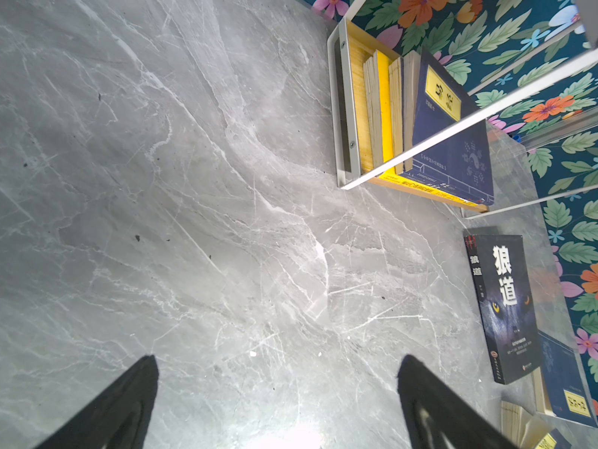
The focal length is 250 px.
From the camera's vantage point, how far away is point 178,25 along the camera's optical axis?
0.233 meters

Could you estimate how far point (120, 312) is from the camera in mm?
161

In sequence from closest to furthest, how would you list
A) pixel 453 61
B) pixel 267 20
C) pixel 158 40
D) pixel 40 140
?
pixel 40 140 → pixel 158 40 → pixel 267 20 → pixel 453 61

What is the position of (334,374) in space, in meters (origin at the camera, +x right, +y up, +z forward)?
(0.034, -0.136, 0.246)

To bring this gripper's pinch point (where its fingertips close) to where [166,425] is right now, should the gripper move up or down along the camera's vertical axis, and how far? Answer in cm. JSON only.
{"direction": "down", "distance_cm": 7.6}

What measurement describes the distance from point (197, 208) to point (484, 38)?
0.565m

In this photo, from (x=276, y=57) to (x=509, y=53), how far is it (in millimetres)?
480

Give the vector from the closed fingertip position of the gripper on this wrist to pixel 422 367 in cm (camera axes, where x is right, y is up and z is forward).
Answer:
(4.8, 0.8, -0.8)

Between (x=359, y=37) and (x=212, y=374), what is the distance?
0.386 metres

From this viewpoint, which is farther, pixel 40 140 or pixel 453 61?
pixel 453 61

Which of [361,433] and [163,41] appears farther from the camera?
[361,433]

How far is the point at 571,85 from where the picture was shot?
1.980 ft

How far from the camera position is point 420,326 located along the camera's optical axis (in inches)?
13.12

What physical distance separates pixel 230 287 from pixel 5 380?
0.136 m

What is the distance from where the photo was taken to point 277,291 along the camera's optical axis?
0.230 meters

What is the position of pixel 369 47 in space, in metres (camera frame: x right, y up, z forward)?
(0.089, 0.214, 0.335)

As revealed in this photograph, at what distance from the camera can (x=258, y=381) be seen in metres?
0.203

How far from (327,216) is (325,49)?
0.738 feet

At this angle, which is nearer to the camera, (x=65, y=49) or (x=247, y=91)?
(x=65, y=49)

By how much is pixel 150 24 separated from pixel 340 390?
364 mm

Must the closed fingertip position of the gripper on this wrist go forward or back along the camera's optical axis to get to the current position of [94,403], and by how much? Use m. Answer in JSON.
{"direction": "back", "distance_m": 0.027}

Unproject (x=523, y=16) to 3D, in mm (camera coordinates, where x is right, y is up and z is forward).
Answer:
(359, 314, 441)

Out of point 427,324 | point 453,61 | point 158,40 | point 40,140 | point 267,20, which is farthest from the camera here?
point 453,61

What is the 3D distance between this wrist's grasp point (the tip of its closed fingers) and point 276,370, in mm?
138

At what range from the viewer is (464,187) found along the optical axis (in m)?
0.333

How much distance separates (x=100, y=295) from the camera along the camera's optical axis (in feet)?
0.515

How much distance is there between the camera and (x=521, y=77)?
56.4 cm
